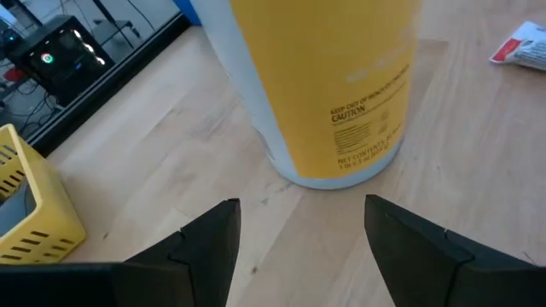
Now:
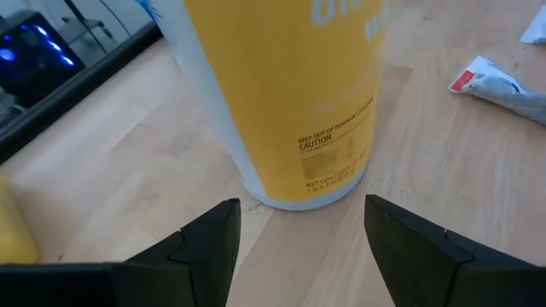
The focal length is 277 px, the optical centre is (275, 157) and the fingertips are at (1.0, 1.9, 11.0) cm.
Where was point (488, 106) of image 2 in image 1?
[537, 76]
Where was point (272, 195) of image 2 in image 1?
[303, 173]
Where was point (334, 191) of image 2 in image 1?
[367, 169]
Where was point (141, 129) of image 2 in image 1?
[174, 115]
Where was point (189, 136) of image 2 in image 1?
[220, 119]
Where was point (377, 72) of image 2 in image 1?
[413, 39]
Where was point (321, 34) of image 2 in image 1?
out of view
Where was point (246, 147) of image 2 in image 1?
[277, 121]
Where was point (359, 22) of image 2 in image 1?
out of view
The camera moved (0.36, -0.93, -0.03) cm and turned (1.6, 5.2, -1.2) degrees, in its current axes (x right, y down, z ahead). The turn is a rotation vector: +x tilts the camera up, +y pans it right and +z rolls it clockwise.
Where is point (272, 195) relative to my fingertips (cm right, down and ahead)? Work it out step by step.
Match in image 1: (303, 173)
Lens distortion: small
Corrected for the turn = (303, 173) rotated by (-1.6, -5.2, 1.2) degrees = (277, 181)
Disparity in y = 181 - 195 = -14 px
Pixels from centre = 181 - 157 = 24 px
Depth = (focal length * move down - pixels from centre * move ahead) / disparity = (277 * (-0.93) - 24 * (-0.03)) / (-14) = (-257.61 - (-0.72)) / (-14) = -256.89 / (-14) = 18.3 cm
Right of the camera = (x - centre x) * depth / focal length = (272 - 275) * 18.3 / 277 = -0.2 cm
Down from the camera = (y - centre y) * depth / focal length = (195 - 157) * 18.3 / 277 = 2.5 cm
Offset = (right, down, depth) - fingertips = (-0.2, 2.5, 18.3) - (1.0, 1.9, 11.0) = (-1.2, 0.6, 7.3) cm
Between the fingers? no
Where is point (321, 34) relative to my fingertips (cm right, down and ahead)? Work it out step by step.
Match in image 1: out of view, so can't triangulate
Depth by eye: about 9.6 cm
Right of the camera = (x - centre x) * depth / focal length = (321 - 275) * 9.6 / 277 = 1.6 cm
Down from the camera = (y - centre y) * depth / focal length = (34 - 157) * 9.6 / 277 = -4.3 cm
Offset = (right, down, depth) - fingertips = (1.6, -4.3, 9.6) - (1.0, 1.9, 11.0) = (0.6, -6.2, -1.4) cm
Between the fingers? no
